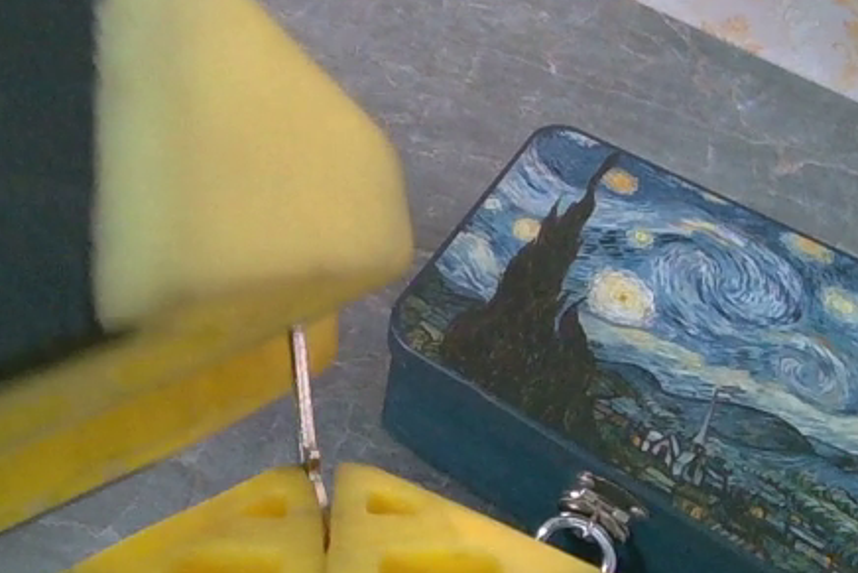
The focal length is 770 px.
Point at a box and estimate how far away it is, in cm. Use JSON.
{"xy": [717, 321], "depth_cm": 25.5}
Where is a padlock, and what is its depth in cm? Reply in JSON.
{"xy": [585, 514], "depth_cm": 24.2}
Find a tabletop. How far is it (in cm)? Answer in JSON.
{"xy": [481, 46], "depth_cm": 47.1}
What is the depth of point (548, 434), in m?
0.230
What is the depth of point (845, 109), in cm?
44.3
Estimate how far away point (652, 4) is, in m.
0.510
